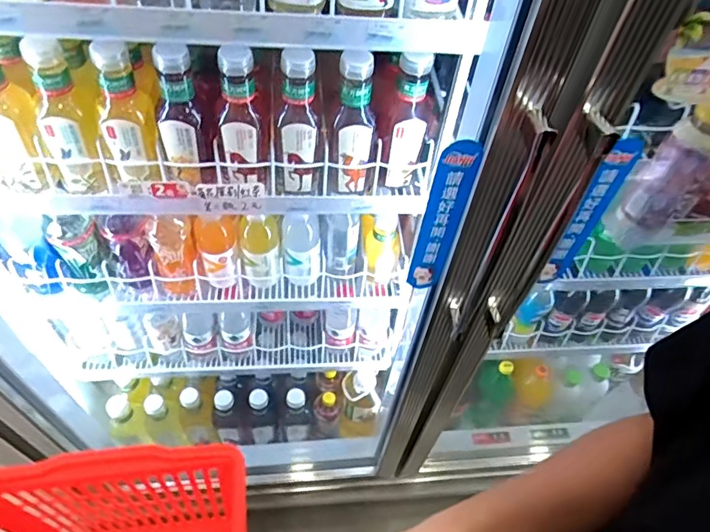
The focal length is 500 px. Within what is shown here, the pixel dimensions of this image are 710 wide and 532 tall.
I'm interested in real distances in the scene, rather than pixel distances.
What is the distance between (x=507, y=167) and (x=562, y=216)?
0.295 ft

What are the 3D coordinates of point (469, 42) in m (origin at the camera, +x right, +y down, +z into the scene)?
(0.124, -0.243, 0.548)

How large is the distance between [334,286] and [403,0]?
1.687 feet

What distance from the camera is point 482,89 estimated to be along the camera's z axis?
0.656 m

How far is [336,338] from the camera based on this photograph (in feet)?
3.563

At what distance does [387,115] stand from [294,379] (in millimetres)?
723

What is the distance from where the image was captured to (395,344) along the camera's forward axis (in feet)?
3.808

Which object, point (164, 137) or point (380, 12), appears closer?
point (380, 12)

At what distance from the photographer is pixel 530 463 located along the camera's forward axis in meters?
1.292

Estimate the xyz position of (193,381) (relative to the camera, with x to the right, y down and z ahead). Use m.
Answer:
(-0.360, 0.259, 1.125)

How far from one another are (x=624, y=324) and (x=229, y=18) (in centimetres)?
104.7

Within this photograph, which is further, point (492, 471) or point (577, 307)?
point (492, 471)

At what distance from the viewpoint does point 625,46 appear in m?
0.391

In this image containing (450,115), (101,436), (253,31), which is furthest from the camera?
(101,436)

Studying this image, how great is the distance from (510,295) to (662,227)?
0.197m

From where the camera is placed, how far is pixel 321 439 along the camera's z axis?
1.256 meters

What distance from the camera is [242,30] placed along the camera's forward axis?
0.515 metres

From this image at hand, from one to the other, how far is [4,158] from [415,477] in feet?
3.612

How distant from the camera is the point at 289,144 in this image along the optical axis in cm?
66.5

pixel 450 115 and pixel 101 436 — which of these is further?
pixel 101 436

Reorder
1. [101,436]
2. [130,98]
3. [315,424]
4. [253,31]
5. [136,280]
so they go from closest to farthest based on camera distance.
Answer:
[253,31]
[130,98]
[136,280]
[101,436]
[315,424]

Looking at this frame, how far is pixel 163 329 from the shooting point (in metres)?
0.993

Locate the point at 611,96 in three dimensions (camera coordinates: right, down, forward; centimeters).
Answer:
(21.4, -14.2, 42.0)
